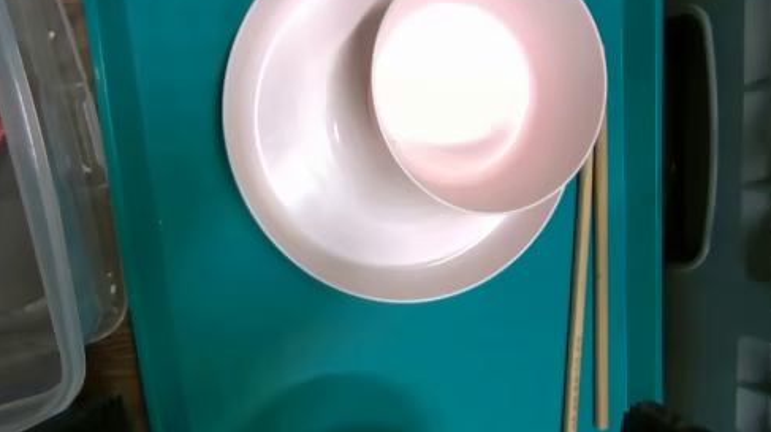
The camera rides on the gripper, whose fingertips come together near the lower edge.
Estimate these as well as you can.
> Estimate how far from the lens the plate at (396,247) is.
About 278 mm.
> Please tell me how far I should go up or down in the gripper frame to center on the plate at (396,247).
54 mm down.
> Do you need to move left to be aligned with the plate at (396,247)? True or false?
False.
